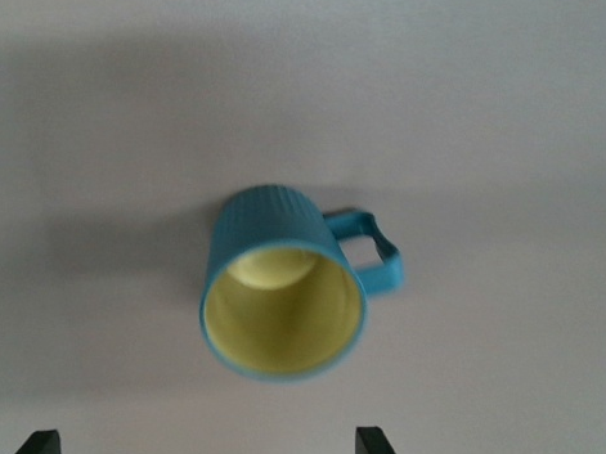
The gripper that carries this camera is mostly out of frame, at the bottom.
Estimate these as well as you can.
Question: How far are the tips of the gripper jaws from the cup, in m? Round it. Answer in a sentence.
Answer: The cup is 0.17 m away.

